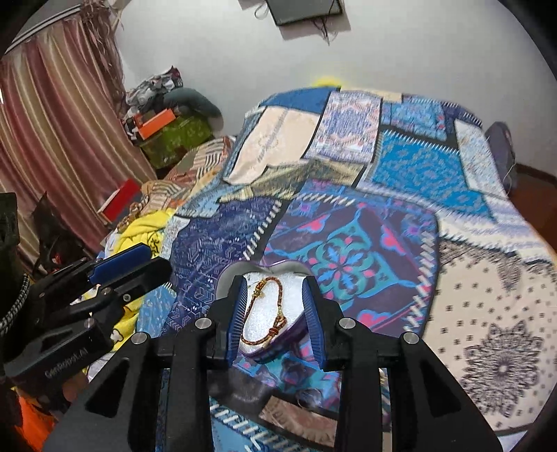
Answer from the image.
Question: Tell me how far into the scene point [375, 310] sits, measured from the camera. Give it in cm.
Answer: It's about 17.7 cm away.

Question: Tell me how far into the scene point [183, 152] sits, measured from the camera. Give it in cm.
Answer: It's about 115.1 cm away.

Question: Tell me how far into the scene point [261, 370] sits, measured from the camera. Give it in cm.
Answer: It's about 17.1 cm away.

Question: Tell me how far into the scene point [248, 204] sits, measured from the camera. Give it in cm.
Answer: It's about 31.7 cm away.

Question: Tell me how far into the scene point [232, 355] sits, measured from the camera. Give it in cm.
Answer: It's about 6.7 cm away.

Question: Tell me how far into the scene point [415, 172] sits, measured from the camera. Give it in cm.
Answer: It's about 36.3 cm away.

